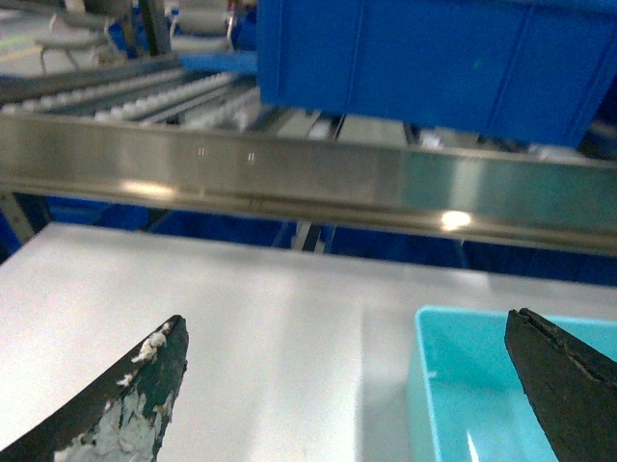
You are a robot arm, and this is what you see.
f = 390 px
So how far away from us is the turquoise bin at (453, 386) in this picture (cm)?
36.7 cm
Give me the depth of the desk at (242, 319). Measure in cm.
44.3 cm
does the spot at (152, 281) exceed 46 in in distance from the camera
no
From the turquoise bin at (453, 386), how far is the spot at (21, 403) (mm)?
400 mm
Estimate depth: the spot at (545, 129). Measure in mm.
498 mm
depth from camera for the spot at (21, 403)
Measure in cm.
35.7 cm
